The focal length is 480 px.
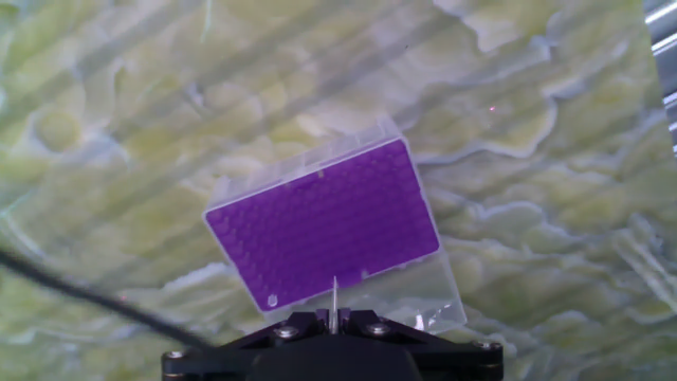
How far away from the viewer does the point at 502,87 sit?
294 millimetres

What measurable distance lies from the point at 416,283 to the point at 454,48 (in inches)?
6.75

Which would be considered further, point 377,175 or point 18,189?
point 18,189

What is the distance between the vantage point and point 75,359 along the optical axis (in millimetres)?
361

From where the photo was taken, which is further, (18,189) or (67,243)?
(67,243)

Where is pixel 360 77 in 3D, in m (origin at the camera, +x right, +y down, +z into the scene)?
(0.011, -0.064, 0.284)

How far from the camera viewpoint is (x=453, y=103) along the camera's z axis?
11.66 inches

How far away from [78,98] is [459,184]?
0.786 ft

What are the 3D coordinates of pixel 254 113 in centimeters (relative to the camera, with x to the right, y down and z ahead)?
(-5.3, -4.4, 28.8)

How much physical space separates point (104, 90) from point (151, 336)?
7.31 inches

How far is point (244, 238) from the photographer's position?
0.908 feet

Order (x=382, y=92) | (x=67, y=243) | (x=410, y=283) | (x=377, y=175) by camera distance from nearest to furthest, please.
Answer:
1. (x=377, y=175)
2. (x=382, y=92)
3. (x=67, y=243)
4. (x=410, y=283)

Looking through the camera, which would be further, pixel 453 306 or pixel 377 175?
pixel 453 306

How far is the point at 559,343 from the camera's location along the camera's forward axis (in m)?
0.400

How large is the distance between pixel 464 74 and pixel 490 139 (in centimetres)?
4.8

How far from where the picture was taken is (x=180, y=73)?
273 mm

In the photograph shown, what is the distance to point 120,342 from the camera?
1.171 ft

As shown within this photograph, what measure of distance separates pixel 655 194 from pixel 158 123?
34.0 centimetres

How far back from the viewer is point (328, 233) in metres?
0.278

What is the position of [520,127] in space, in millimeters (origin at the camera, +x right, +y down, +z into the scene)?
(115, -38, 308)

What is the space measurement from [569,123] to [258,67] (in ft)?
0.656

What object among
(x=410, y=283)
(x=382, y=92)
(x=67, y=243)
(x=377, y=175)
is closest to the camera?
(x=377, y=175)

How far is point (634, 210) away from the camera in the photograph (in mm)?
346
